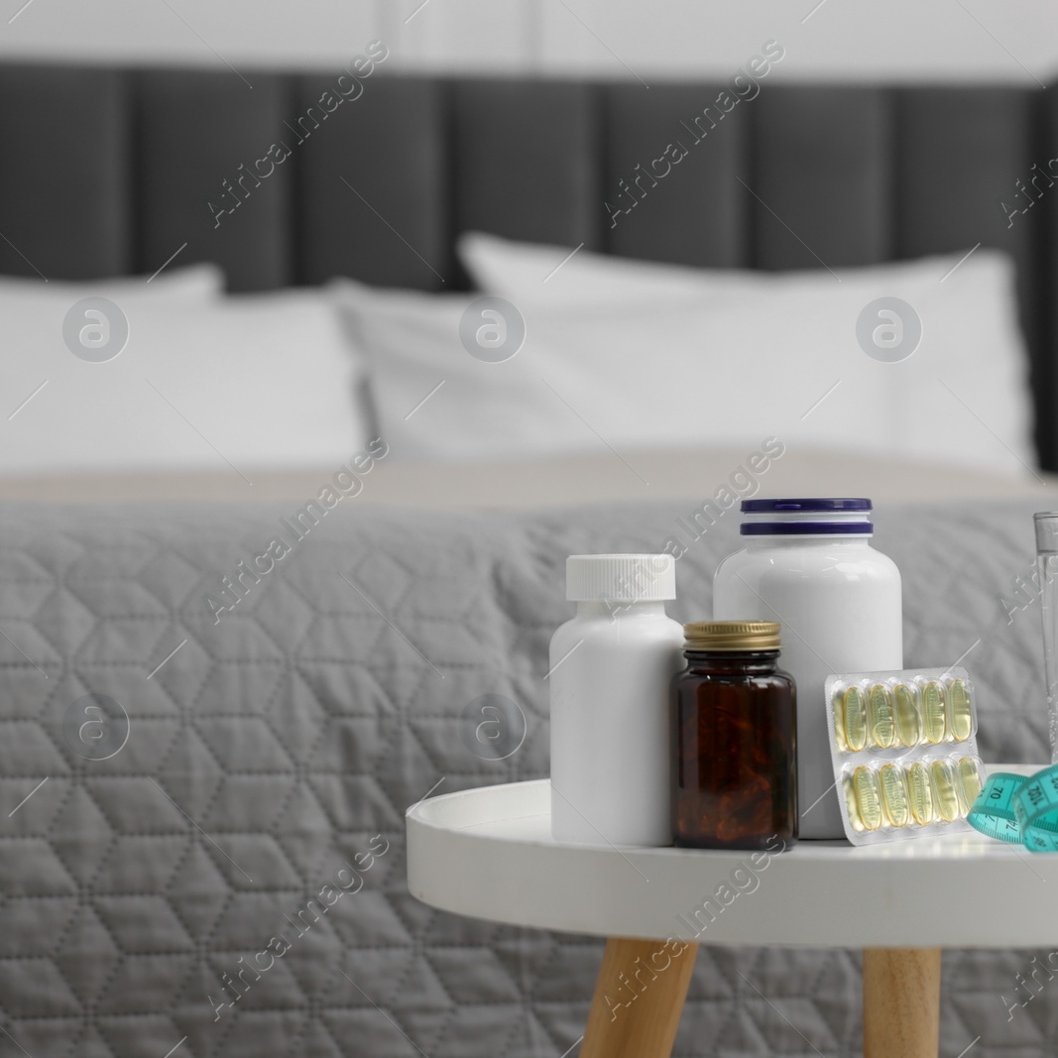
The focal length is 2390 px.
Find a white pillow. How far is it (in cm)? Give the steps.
Position in the image: (707, 365)
Edges: (370, 365), (1021, 365)
Apparent span = 1021 - 370 = 651 px
Physical span: about 69.2 cm
Distance from the camera = focal length * physical span / apparent span = 2390 * 69.2 / 651 = 254.1 cm
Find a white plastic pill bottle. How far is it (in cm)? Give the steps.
Position in the image: (815, 616)
Edges: (806, 502), (831, 835)
Apparent span = sqrt((831 - 806)^2 + (835 - 502)^2) = 334 px
Physical span: about 14.8 cm
Distance from the camera = focal length * physical span / apparent span = 2390 * 14.8 / 334 = 105.9 cm
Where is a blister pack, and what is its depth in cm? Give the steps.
Position in the image: (904, 753)
Edges: (899, 669), (909, 836)
Apparent span = sqrt((909 - 899)^2 + (836 - 669)^2) = 167 px
Physical span: about 7.4 cm
Distance from the camera = focal length * physical span / apparent span = 2390 * 7.4 / 167 = 105.9 cm
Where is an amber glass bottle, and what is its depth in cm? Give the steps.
Position in the image: (735, 740)
Edges: (733, 621), (735, 848)
Apparent span = sqrt((735 - 733)^2 + (848 - 621)^2) = 227 px
Physical span: about 9.4 cm
Distance from the camera = focal length * physical span / apparent span = 2390 * 9.4 / 227 = 99.0 cm
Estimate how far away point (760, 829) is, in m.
0.98
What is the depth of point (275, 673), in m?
1.36
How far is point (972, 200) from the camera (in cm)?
296.1
